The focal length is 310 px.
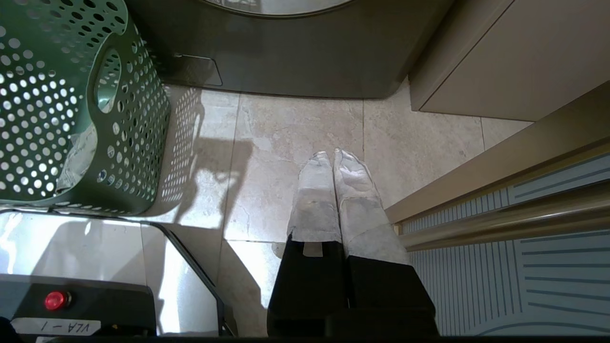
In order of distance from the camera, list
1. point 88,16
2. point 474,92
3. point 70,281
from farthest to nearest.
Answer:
1. point 474,92
2. point 88,16
3. point 70,281

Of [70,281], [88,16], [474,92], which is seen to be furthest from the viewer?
[474,92]

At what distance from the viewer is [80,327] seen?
42.5 cm

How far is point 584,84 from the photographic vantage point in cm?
67.2

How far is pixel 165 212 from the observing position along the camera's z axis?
2.365ft

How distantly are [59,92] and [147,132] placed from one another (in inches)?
10.21

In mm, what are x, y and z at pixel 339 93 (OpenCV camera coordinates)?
(91, -199, 793)

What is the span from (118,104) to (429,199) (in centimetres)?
53.7

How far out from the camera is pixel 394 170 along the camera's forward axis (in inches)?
31.03

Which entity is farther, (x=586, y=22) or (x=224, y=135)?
(x=224, y=135)

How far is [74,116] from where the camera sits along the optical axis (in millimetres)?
731

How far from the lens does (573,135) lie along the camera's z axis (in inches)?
9.14

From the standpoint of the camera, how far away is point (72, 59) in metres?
0.679

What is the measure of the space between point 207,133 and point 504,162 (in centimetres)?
65.9

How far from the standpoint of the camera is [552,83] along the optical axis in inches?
26.59

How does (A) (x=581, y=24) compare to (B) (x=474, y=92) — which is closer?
(A) (x=581, y=24)

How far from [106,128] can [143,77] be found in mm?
165

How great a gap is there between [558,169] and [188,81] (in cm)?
76.0

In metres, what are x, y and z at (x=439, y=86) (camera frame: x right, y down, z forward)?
(0.320, -0.196, 0.715)

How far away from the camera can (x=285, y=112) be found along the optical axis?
0.812 meters

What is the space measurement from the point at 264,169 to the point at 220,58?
27.5 cm

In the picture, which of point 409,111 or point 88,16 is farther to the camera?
point 409,111

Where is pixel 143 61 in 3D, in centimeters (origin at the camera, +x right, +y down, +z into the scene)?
(-30.8, -20.8, 58.3)
